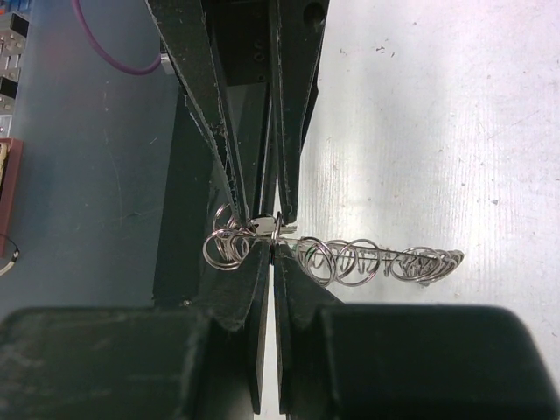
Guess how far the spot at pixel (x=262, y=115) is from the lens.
I'd estimate 15.4cm.

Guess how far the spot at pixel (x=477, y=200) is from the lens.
I'd estimate 32.0cm.

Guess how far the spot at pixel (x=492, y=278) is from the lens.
I'd estimate 30.7cm.

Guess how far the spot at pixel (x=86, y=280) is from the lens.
I'd estimate 49.2cm.

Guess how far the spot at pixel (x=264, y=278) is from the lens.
I'd estimate 11.0cm.

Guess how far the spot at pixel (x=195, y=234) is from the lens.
I'd estimate 43.1cm.

